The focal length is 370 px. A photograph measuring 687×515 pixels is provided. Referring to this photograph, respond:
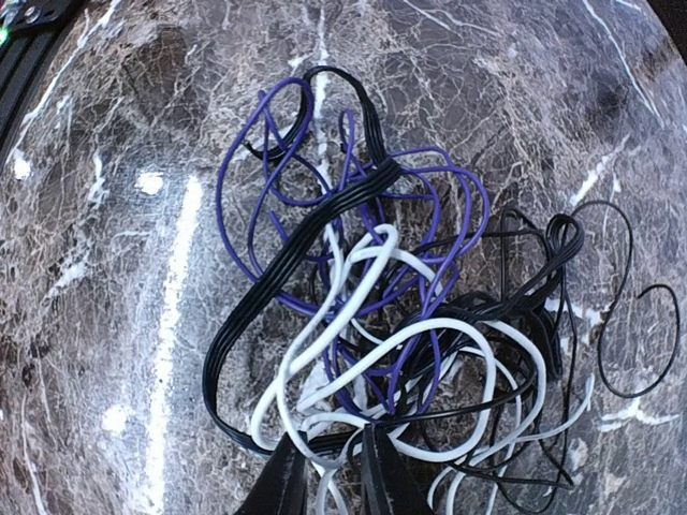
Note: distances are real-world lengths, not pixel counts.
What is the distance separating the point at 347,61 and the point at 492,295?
0.440ft

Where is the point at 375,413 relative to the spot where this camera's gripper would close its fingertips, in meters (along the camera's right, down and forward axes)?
(0.014, 0.003, 0.028)

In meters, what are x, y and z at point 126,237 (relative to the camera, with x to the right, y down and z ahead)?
(-0.093, -0.009, 0.147)

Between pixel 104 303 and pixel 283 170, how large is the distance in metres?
0.10

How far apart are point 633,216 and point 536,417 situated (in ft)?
0.41

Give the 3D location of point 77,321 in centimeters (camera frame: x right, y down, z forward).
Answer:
(-11.6, 2.9, 13.8)

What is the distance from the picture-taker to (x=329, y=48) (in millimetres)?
173

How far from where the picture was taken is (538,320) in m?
0.13

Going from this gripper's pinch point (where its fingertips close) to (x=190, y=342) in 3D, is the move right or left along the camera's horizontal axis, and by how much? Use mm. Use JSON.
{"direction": "left", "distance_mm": 58}

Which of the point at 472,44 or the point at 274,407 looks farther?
the point at 472,44

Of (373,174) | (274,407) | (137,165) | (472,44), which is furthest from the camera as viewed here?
(472,44)

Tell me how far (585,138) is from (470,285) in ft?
0.39

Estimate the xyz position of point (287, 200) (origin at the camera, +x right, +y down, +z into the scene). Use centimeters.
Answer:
(-1.9, -2.4, 15.0)

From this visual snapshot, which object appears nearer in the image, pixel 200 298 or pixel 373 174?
pixel 373 174

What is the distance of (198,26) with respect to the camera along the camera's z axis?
17.7 cm

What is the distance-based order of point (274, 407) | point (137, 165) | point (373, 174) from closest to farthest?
point (373, 174) < point (274, 407) < point (137, 165)

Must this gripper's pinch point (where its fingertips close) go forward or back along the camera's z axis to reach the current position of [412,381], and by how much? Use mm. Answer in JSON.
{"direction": "forward", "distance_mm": 29}

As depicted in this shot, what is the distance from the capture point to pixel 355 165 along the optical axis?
0.503ft

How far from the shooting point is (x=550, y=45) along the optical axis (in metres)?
0.18

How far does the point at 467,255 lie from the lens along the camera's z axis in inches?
5.91

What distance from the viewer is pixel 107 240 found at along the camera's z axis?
0.481ft

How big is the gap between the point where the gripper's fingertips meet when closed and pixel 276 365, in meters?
0.05

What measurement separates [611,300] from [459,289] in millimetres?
87

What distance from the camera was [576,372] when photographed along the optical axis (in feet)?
0.46

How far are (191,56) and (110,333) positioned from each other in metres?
0.15

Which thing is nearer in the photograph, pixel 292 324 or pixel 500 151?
pixel 292 324

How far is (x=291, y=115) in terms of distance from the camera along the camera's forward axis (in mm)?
163
